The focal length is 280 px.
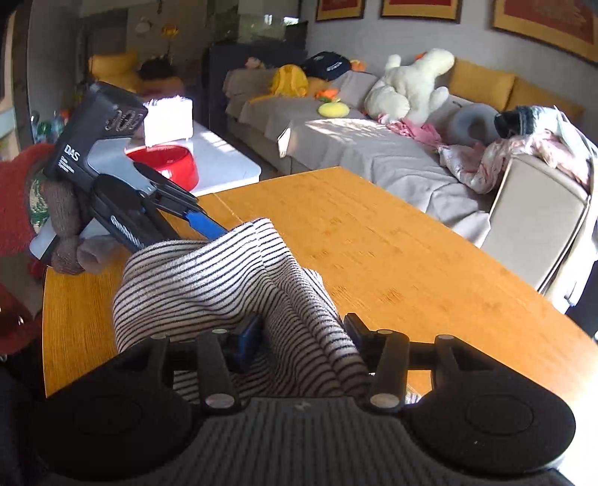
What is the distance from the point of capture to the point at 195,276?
128 mm

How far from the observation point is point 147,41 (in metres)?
2.368

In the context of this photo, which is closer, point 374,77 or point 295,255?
point 295,255

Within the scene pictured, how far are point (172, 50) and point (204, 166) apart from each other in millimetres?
3034

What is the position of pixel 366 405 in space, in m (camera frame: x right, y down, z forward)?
(0.014, 0.034, 0.055)

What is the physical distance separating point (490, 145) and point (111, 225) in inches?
35.10

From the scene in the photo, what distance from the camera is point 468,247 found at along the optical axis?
36.6cm

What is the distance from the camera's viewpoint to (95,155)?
159 mm

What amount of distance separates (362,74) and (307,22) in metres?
1.281

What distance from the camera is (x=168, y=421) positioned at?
4.6cm

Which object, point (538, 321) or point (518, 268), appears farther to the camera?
point (518, 268)

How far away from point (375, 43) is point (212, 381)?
2323mm

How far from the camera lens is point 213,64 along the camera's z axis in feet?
6.456

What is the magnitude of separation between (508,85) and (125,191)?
5.333 ft

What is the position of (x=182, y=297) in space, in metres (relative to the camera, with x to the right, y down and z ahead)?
(-0.058, 0.021, 0.125)

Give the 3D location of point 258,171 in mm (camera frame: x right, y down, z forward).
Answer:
(-128, -240, 783)

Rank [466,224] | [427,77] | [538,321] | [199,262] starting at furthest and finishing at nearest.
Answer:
[427,77] → [466,224] → [538,321] → [199,262]

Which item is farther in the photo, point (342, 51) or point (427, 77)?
point (342, 51)

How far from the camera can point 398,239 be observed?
1.184ft

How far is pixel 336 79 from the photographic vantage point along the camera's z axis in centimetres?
179.5

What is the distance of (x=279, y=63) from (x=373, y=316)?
8.826 ft

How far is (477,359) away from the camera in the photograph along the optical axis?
0.071m

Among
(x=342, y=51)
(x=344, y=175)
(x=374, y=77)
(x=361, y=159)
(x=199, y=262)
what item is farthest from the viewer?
(x=342, y=51)
